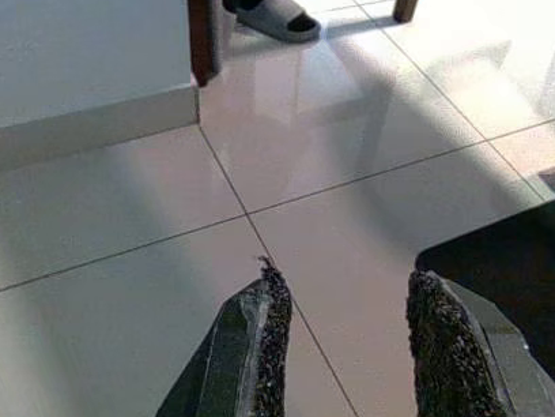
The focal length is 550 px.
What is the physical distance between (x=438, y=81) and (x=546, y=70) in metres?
0.272

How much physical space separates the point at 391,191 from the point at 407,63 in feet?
1.343

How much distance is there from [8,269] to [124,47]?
421 millimetres

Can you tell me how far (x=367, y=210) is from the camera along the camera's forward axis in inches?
39.06

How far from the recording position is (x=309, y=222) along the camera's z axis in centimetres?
97.1

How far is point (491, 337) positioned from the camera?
79 mm

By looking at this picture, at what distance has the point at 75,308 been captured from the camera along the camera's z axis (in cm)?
86.0

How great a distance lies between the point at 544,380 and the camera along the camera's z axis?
0.074 metres

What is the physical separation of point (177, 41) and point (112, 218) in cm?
34.0

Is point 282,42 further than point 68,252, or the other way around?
point 282,42

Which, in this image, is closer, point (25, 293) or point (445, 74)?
point (25, 293)

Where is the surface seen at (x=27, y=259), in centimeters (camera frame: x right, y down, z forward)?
(-40.9, 8.4, 90.9)

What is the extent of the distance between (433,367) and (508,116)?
120.4 cm

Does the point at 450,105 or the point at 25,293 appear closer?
the point at 25,293

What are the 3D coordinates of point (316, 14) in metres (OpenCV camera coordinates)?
(0.098, -0.486, 1.389)

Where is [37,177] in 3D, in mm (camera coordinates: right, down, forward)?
(-439, -55, 1019)

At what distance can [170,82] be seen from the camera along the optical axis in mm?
1061

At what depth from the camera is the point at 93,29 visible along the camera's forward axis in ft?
3.044

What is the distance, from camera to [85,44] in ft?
3.085

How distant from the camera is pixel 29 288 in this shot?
878mm

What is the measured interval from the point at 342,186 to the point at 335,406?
42.1cm
